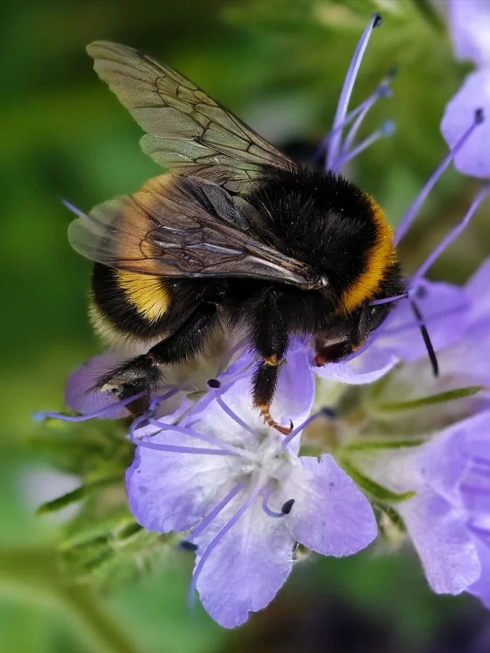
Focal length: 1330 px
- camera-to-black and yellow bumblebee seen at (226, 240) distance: 0.06 m.
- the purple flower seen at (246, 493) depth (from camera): 0.07 m.
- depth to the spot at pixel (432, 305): 0.07 m.
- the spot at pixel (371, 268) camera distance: 0.06 m.
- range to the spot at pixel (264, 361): 0.06 m.
